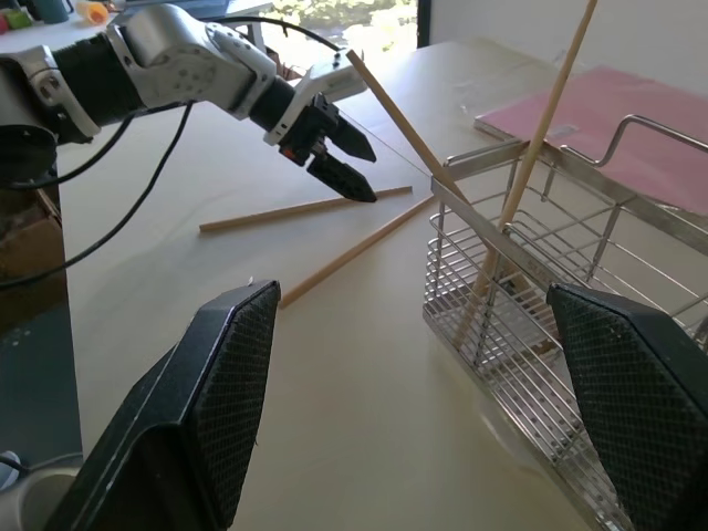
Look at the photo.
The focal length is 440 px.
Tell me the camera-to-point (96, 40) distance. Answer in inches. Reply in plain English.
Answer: Looks like 11.8 inches.
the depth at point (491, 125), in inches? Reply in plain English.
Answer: 22.4 inches or so.
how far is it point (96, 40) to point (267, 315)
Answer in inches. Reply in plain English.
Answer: About 12.2 inches apart.
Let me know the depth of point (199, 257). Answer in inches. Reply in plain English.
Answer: It's roughly 17.1 inches from the lens.
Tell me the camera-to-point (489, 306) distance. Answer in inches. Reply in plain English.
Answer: It's about 10.3 inches away.
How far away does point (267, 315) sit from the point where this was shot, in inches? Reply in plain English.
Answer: That's 3.6 inches.
